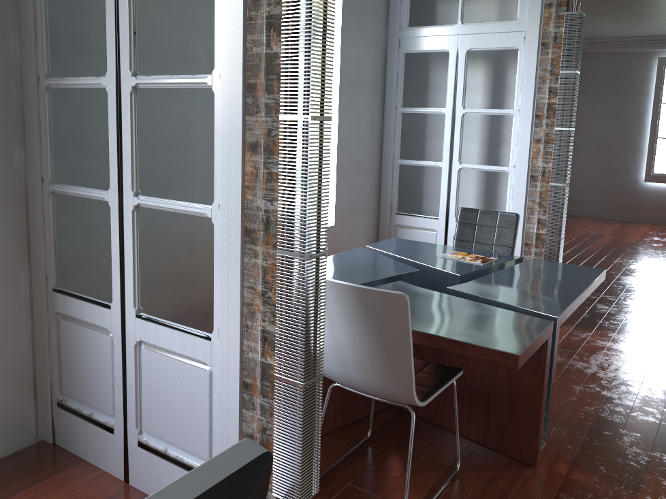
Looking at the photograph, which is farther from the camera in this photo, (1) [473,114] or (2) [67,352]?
(1) [473,114]

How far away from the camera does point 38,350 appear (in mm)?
2726

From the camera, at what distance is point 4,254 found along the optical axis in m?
2.58

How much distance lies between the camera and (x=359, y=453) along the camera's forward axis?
2786 millimetres

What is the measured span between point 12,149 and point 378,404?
2107 millimetres

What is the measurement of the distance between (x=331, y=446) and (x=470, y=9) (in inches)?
146

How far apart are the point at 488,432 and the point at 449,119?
8.78 feet

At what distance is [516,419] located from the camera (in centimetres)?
274

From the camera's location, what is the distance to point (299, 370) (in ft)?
6.04

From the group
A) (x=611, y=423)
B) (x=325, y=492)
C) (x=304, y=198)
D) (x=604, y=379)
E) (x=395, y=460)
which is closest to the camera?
(x=304, y=198)

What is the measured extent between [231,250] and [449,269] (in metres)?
1.83

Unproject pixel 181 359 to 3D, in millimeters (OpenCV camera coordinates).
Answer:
(-551, 400, 2222)

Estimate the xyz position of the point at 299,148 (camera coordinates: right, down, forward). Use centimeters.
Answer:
(-10, -30, 174)

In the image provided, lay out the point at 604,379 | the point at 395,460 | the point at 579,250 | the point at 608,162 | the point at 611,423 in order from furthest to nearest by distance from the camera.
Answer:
the point at 608,162, the point at 579,250, the point at 604,379, the point at 611,423, the point at 395,460

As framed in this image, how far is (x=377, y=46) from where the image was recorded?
4836mm

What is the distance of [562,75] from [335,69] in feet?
5.35

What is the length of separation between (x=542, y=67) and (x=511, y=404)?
2625 mm

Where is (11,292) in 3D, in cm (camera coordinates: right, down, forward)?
(-139, 18, 264)

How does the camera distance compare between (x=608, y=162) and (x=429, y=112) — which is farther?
(x=608, y=162)

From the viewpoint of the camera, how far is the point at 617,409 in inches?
130

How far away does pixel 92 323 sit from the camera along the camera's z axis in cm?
250

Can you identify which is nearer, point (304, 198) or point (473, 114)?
point (304, 198)

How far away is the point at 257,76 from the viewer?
5.85ft
